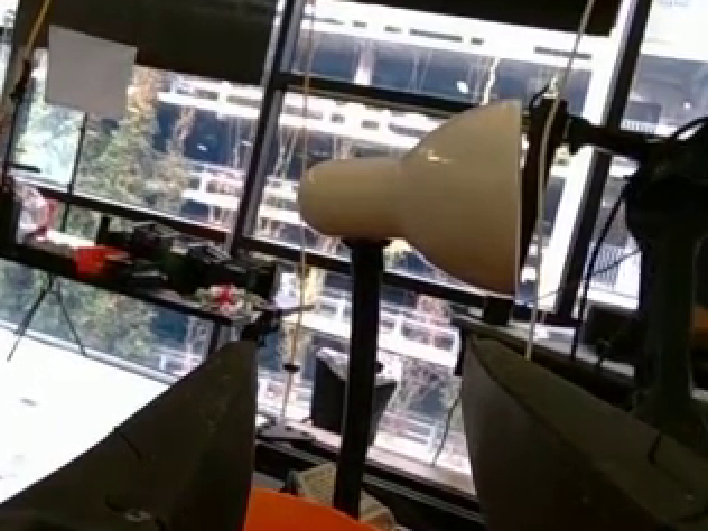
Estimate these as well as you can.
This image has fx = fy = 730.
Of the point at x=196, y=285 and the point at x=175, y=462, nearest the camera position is the point at x=175, y=462.
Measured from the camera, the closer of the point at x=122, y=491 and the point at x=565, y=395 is the point at x=122, y=491.
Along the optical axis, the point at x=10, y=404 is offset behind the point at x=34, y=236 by 0.48m.
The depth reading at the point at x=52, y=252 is 2.09m.
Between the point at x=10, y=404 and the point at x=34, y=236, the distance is 0.87m.
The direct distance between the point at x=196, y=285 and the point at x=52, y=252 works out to 0.44m.
